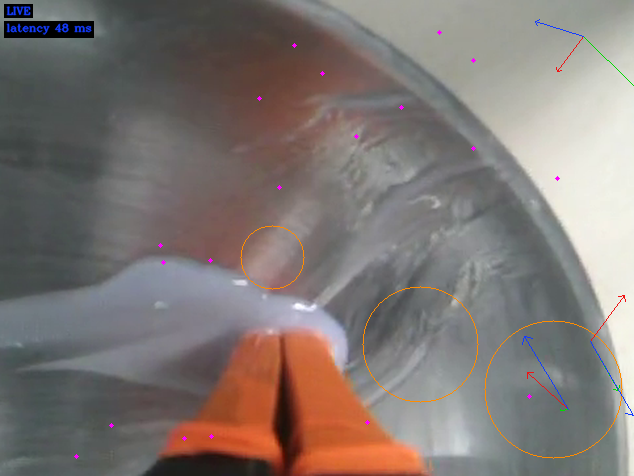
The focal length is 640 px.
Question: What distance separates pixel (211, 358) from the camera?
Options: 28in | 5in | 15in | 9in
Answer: 5in

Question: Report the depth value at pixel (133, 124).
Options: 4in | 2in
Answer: 4in

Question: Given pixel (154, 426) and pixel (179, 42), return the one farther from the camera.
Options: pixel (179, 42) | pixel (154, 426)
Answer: pixel (154, 426)

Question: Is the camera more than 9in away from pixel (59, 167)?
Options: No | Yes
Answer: No

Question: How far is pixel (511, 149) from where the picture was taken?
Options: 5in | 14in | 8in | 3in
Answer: 5in

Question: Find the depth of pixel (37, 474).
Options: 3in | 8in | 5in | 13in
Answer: 5in

